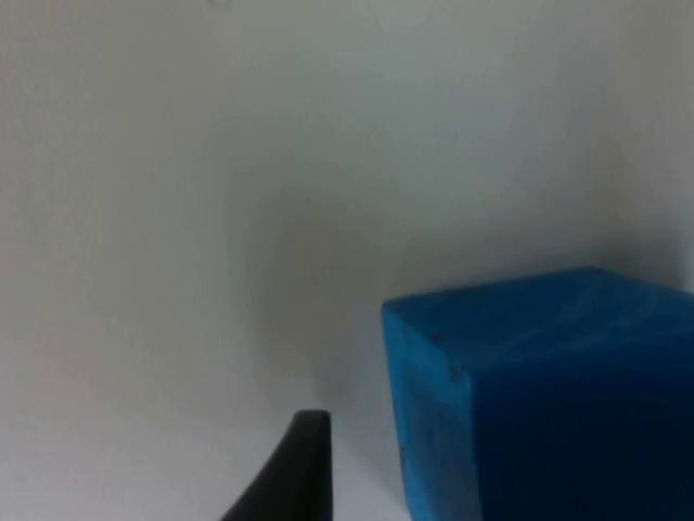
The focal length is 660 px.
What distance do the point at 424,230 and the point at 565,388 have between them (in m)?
0.054

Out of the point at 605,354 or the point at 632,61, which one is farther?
the point at 632,61

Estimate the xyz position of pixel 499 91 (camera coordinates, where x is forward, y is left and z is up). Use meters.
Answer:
(0.142, -0.031, 0.038)

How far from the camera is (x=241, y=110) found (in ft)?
0.434

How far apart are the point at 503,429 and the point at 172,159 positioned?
0.080 m

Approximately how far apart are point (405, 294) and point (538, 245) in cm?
3.2

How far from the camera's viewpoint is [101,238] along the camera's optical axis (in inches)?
5.14

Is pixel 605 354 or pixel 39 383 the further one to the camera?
pixel 39 383

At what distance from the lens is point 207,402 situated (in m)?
0.139

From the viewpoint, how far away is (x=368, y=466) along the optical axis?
148 mm

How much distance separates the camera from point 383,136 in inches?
5.45

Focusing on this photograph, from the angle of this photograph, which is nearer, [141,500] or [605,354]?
[605,354]

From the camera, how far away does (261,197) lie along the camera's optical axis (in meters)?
0.135

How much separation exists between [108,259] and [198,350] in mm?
25

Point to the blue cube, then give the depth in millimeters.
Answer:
[542, 403], 98 millimeters

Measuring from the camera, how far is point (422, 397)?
12.0cm

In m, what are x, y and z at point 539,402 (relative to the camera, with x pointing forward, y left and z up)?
(0.098, -0.028, -0.019)

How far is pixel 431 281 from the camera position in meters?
0.145
